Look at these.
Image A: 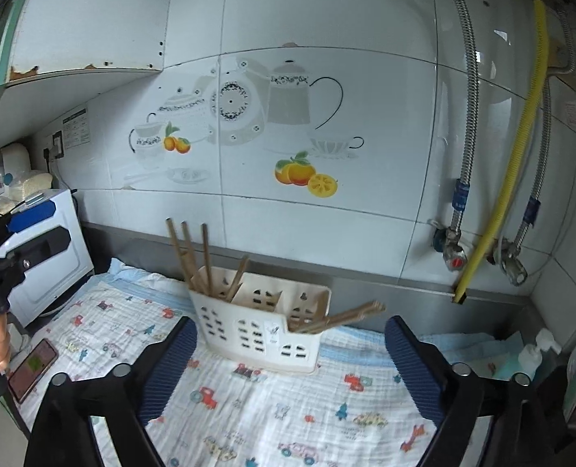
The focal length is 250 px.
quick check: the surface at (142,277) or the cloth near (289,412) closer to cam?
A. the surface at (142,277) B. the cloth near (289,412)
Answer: B. the cloth near (289,412)
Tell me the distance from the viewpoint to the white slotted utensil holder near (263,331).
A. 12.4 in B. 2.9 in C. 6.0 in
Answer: A. 12.4 in
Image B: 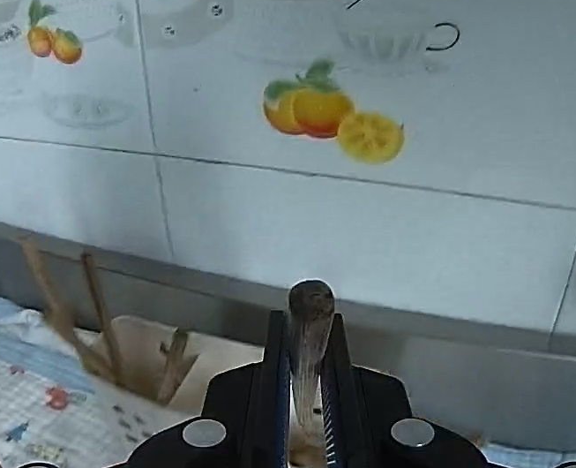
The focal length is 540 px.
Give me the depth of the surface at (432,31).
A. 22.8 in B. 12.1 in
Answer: B. 12.1 in
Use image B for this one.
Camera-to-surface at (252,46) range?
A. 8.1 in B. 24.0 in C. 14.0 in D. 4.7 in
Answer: C. 14.0 in
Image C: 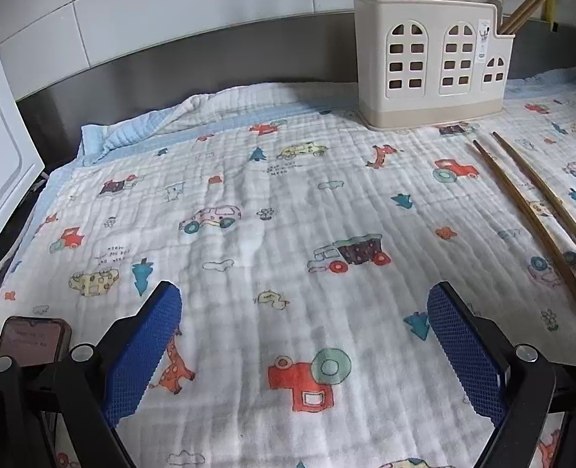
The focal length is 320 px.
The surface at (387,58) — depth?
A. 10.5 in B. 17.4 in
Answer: A. 10.5 in
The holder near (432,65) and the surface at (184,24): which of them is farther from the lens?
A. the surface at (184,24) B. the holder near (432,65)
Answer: A. the surface at (184,24)
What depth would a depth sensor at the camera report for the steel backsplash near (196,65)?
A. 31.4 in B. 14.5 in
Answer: B. 14.5 in
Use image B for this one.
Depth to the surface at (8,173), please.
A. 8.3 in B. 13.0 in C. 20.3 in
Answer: C. 20.3 in
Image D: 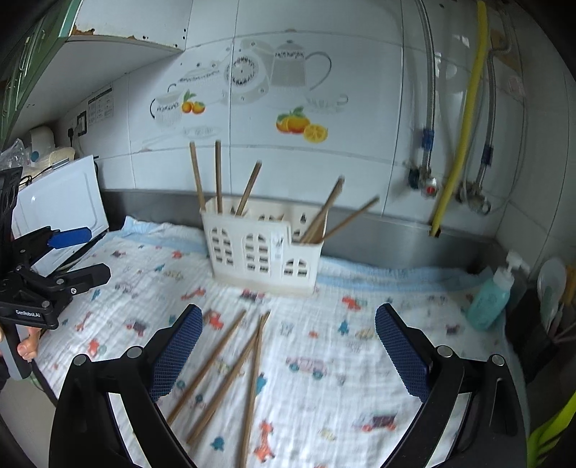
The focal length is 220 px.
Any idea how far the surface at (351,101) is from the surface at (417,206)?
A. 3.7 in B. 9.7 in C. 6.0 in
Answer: B. 9.7 in
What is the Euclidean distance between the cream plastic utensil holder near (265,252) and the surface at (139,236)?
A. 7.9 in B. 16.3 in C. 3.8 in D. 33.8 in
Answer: B. 16.3 in
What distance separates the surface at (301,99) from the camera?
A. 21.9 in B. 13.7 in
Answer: B. 13.7 in
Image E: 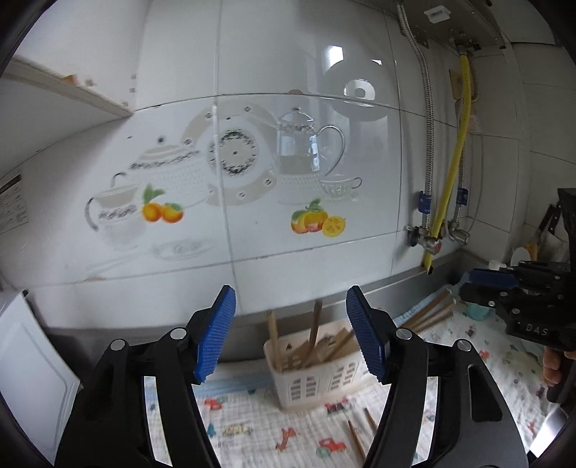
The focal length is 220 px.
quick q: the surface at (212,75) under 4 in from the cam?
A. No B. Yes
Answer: A. No
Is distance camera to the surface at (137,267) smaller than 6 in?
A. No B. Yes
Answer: A. No
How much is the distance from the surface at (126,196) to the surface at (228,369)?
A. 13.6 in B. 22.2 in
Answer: A. 13.6 in
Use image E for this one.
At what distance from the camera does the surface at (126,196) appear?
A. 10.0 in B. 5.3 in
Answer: A. 10.0 in
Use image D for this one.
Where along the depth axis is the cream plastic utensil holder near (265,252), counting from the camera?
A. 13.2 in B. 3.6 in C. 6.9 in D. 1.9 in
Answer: A. 13.2 in
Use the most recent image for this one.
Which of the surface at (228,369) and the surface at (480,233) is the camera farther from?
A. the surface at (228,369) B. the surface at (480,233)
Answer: B. the surface at (480,233)
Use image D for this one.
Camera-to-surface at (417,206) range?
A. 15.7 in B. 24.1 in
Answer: A. 15.7 in
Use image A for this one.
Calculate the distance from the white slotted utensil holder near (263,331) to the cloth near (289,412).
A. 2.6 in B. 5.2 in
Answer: B. 5.2 in
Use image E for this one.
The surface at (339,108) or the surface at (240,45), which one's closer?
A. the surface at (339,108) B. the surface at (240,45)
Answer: B. the surface at (240,45)
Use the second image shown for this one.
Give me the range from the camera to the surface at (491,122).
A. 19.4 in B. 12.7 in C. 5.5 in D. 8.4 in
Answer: B. 12.7 in
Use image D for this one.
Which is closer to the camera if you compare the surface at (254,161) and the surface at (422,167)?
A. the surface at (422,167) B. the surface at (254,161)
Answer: A. the surface at (422,167)
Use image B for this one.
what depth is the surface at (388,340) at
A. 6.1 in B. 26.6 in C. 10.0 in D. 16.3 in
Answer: D. 16.3 in
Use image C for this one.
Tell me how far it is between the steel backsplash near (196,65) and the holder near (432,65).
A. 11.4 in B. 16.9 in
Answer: A. 11.4 in
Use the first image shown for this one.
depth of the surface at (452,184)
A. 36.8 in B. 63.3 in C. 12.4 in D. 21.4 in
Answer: C. 12.4 in
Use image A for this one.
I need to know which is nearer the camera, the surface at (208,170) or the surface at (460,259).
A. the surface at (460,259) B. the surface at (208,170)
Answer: A. the surface at (460,259)
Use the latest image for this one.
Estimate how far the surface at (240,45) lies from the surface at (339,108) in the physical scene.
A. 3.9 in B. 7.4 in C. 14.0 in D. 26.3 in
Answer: B. 7.4 in
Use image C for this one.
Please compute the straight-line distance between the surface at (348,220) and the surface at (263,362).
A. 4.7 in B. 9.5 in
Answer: A. 4.7 in
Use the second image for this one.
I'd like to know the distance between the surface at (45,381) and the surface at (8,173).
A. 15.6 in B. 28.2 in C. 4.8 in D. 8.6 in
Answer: D. 8.6 in
